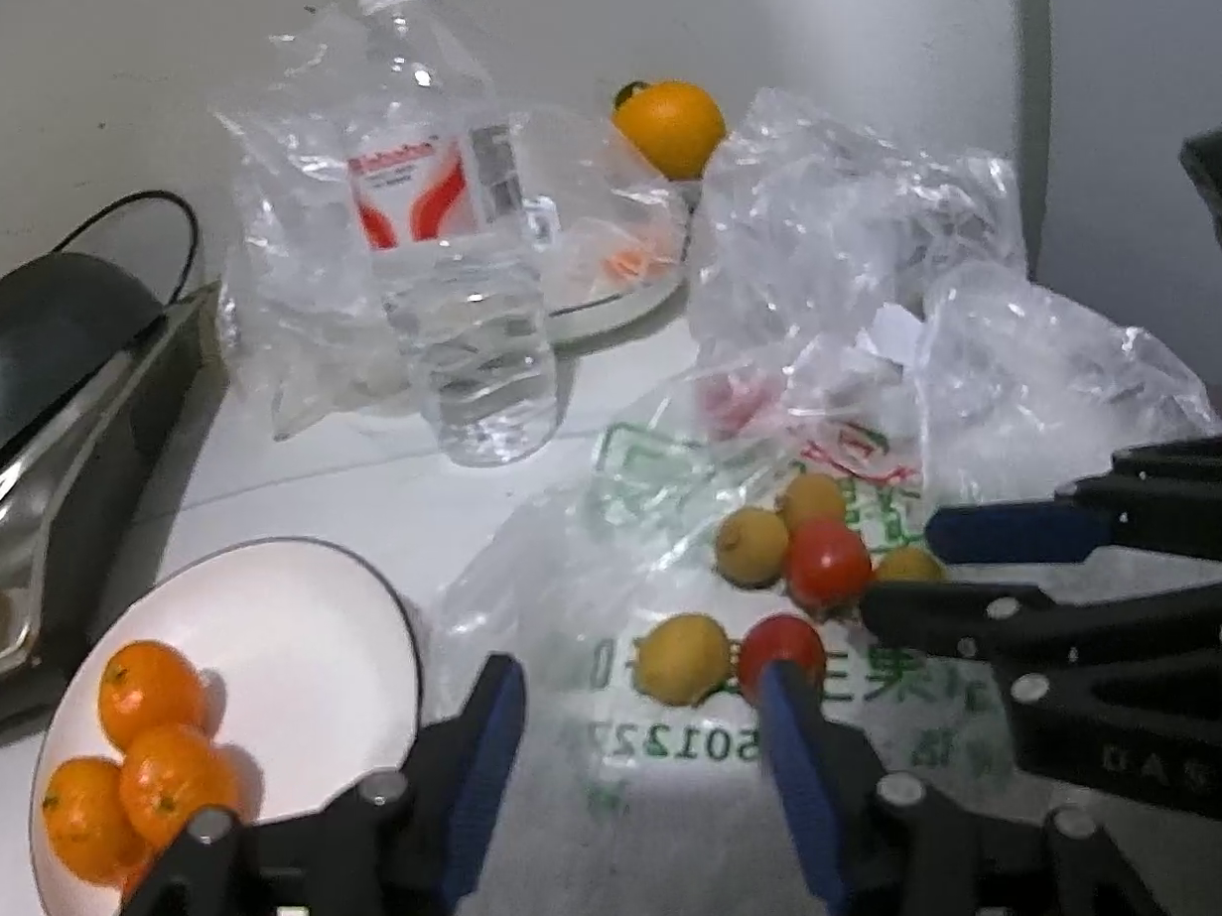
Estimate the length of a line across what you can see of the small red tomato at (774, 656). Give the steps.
Actual span ≈ 2.4 cm
Opposite edges: (738, 666), (822, 643)
Span in pixels = √((822 - 738)² + (666 - 643)²) = 87 px
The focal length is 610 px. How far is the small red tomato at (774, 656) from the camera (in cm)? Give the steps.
Distance = focal length · actual span / span in pixels = 610 · 2.4 / 87 = 16.8 cm
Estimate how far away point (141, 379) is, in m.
0.272
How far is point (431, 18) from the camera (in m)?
0.165
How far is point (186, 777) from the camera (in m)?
0.123
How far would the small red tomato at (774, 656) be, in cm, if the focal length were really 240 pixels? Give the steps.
Distance = focal length · actual span / span in pixels = 240 · 2.4 / 87 = 6.6 cm
